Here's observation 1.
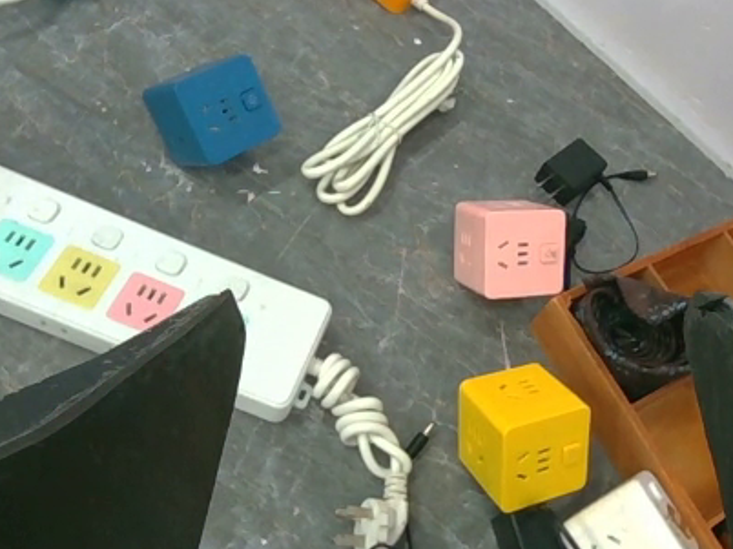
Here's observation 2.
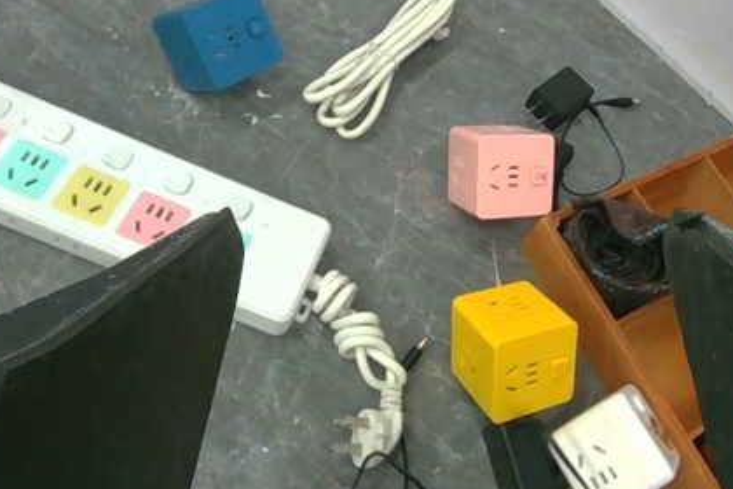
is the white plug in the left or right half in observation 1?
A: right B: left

A

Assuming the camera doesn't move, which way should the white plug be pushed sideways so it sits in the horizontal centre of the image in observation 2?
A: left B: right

A

